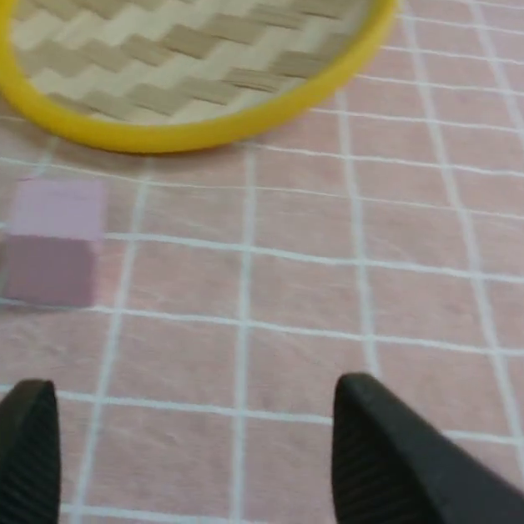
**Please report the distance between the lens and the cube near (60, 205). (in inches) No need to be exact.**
I'd say 11 inches.

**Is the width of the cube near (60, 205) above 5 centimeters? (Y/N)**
N

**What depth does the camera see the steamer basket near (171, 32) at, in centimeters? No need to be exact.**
About 42 centimeters.

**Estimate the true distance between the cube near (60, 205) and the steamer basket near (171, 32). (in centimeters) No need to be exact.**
My estimate is 18 centimeters.

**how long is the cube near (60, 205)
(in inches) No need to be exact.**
Roughly 2 inches at its longest.

